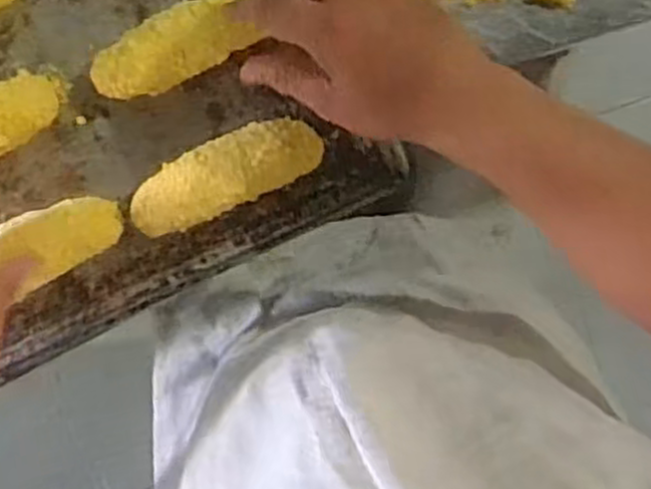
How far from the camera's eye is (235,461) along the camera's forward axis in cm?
41.4

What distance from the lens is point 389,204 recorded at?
924 millimetres

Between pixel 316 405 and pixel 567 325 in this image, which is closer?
pixel 316 405

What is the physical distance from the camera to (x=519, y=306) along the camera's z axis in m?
0.652

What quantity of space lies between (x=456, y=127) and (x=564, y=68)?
1.045 meters

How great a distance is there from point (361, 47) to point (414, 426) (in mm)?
193

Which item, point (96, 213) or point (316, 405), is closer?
point (316, 405)

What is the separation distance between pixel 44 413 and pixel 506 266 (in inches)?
38.39

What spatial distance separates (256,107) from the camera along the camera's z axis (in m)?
0.528

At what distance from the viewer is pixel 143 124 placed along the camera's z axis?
527 millimetres

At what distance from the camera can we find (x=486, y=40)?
560mm

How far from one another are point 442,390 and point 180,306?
42.9cm

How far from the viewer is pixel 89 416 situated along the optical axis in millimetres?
1435

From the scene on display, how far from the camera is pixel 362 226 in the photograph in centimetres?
84.8

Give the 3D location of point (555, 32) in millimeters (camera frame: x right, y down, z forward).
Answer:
(160, -148, 560)

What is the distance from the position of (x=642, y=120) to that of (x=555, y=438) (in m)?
1.215

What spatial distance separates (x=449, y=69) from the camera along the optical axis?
416 mm

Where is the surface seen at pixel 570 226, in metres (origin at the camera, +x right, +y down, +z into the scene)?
(0.134, -0.011, 0.450)

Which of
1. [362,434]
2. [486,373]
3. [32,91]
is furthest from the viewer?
[32,91]

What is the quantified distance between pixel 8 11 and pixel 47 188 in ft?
0.390

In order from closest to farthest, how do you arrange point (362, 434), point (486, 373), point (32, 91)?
point (362, 434)
point (486, 373)
point (32, 91)

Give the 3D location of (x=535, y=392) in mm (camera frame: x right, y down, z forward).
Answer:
(98, 68, 388)

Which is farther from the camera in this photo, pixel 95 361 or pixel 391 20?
pixel 95 361
